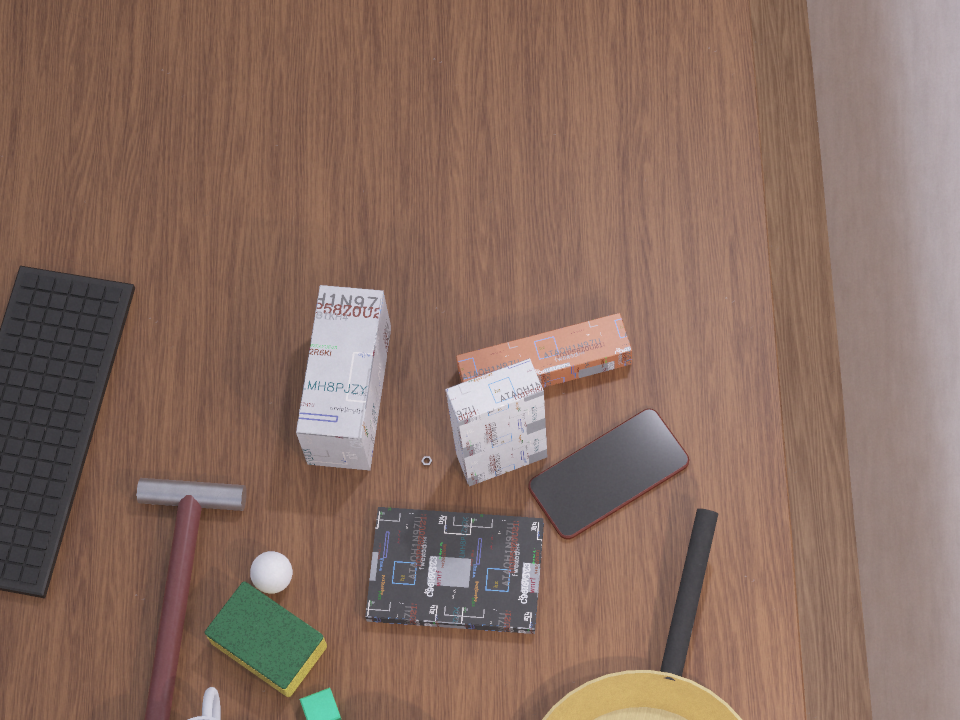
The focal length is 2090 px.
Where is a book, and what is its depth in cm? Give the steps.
Pixel: (455, 570)
Endpoints: (371, 563), (539, 576)
Size in the image = √((539 − 371)² + (576 − 563)²) = 169 px
Physical size ≈ 17.2 cm
Distance = focal length × physical size ÷ size in the image = 2090 × 17.2 ÷ 169 = 212.7 cm
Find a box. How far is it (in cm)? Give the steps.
Pixel: (498, 421)
Endpoints: (454, 438), (544, 405)
Size in the image = √((544 − 454)² + (438 − 405)²) = 96 px
Physical size ≈ 9.4 cm
Distance = focal length × physical size ÷ size in the image = 2090 × 9.4 ÷ 96 = 204.6 cm
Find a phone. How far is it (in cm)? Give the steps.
Pixel: (608, 473)
Endpoints: (544, 513), (672, 433)
Size in the image = √((672 − 544)² + (513 − 433)²) = 151 px
Physical size ≈ 15.9 cm
Distance = focal length × physical size ÷ size in the image = 2090 × 15.9 ÷ 151 = 220.1 cm
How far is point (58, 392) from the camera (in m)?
2.23
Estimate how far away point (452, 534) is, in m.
2.14
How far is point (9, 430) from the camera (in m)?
2.21
